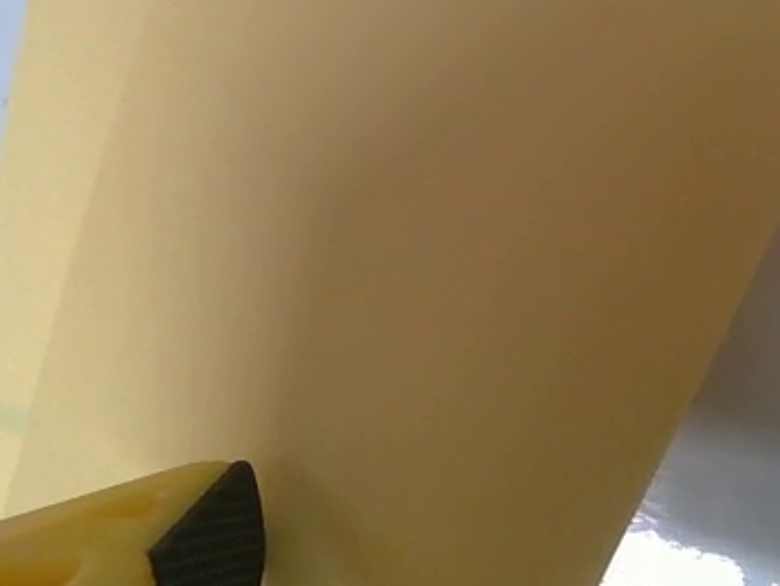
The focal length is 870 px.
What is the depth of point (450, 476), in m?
0.099
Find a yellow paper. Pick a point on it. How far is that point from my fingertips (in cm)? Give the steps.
Where the fingertips would meet: pixel (538, 502), depth ≈ 9.3 cm
Yellow paper: pixel (503, 40), depth ≈ 9.5 cm
Forward = object depth - fingertip depth = 9.5 - 9.3 = 0.2 cm
Right of the fingertips ≈ -0.4 cm
Down from the fingertips ≈ -5.0 cm
Distance = sqrt(forward^2 + right^2 + down^2) = sqrt(0.2^2 + (-0.4)^2 + (-5.0)^2) = 5.0 cm
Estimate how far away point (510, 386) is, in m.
0.096
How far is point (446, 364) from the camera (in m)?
0.097
